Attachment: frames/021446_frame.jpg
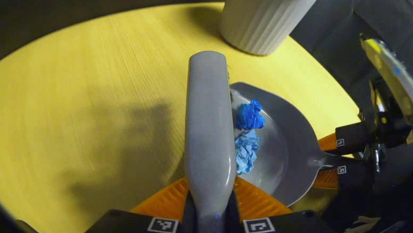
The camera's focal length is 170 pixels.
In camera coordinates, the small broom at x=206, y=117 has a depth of 0.119m.
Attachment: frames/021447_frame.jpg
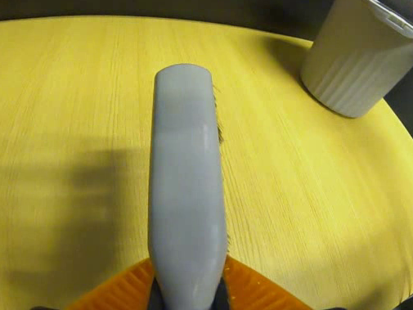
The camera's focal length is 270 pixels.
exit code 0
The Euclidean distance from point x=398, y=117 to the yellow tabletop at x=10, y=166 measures 0.827m.
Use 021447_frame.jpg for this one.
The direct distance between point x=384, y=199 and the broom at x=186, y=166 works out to 0.420m.
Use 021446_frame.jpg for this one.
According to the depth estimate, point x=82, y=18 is 0.286m from the camera.
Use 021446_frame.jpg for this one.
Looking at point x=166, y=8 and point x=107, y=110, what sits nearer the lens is point x=107, y=110.
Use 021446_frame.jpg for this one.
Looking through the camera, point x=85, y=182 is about 0.181m away.
